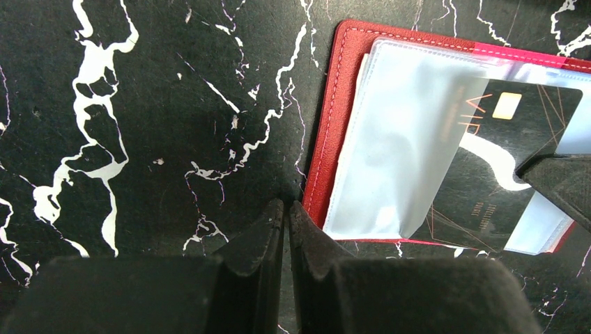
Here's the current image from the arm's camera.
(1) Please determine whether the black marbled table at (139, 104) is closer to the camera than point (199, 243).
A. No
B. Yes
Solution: B
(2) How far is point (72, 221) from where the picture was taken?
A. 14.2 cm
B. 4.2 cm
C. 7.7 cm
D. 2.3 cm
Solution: A
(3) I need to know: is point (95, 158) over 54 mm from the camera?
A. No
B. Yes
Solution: B
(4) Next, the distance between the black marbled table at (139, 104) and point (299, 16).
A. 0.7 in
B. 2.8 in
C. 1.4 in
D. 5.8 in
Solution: B
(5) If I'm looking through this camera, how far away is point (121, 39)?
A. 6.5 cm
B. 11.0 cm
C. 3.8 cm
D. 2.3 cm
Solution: B
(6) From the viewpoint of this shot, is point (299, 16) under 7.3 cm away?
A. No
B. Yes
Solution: A
